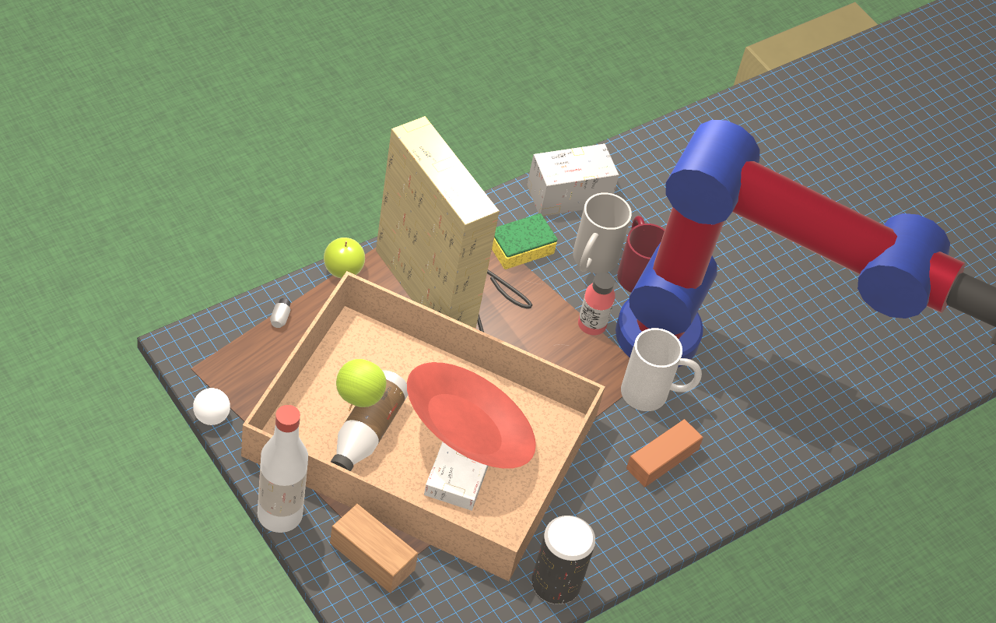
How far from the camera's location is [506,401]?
2.768 metres

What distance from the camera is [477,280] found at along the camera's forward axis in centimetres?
274.6

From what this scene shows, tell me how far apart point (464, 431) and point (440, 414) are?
0.132ft

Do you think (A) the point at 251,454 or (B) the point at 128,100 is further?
(B) the point at 128,100

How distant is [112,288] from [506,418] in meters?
1.453

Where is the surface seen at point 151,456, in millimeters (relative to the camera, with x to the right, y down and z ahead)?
(-654, 274, 3731)

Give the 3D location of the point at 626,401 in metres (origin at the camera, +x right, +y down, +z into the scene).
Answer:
(0.182, 0.127, 2.806)

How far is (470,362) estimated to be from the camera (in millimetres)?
2809

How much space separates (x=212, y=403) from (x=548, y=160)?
65.8 cm

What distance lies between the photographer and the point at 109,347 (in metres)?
3.870

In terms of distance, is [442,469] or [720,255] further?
[720,255]

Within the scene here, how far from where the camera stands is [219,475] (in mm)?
3725

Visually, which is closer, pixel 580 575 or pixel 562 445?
pixel 580 575

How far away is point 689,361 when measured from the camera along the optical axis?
108.16 inches

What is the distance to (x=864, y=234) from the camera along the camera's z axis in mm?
2569

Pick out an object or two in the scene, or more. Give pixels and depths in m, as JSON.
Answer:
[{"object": "box", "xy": [570, 178], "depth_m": 2.956}]

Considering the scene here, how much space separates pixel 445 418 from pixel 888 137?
97.0 centimetres

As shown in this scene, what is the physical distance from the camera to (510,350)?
2749mm
